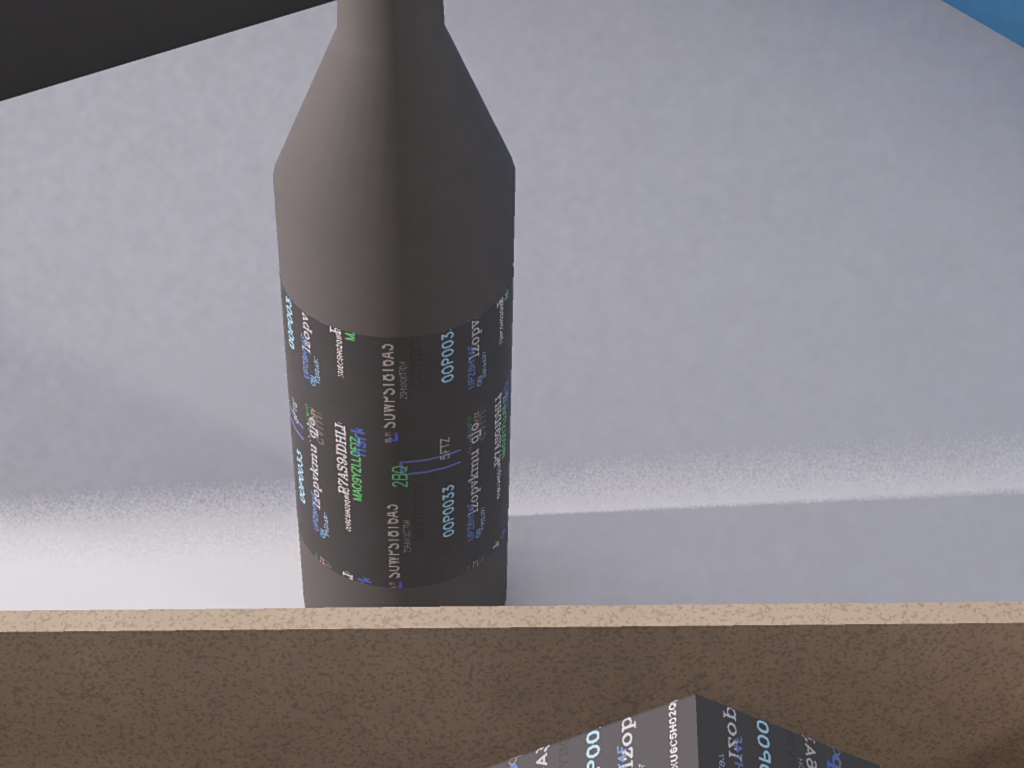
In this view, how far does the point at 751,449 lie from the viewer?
0.793 m

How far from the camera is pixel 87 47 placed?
3.293ft

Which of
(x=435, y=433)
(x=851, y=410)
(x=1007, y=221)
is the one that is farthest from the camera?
(x=1007, y=221)

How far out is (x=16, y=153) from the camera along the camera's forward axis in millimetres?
954

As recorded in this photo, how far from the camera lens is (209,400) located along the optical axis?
2.663ft

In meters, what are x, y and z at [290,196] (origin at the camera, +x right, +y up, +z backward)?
(-0.067, 0.057, -0.592)

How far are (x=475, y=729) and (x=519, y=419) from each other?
30.9 centimetres

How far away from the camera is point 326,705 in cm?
49.9

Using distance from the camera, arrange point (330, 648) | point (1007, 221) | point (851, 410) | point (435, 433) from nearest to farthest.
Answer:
point (330, 648)
point (435, 433)
point (851, 410)
point (1007, 221)

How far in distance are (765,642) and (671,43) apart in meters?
0.613

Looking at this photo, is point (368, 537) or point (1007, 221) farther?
point (1007, 221)

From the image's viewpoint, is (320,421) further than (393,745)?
Yes

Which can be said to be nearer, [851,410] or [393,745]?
[393,745]

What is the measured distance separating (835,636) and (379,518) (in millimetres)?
208

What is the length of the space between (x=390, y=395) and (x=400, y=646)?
0.147 metres

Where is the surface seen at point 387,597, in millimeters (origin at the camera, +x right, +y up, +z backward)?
(-43, -74, -677)

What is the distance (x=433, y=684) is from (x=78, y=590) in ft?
0.888

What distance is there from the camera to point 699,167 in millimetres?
955

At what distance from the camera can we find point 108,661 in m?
0.486

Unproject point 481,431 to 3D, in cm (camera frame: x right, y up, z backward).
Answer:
(-1.0, -1.6, -64.4)

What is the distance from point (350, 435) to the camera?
0.633m

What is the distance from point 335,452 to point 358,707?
0.155 meters

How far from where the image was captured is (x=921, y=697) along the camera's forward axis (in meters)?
0.503
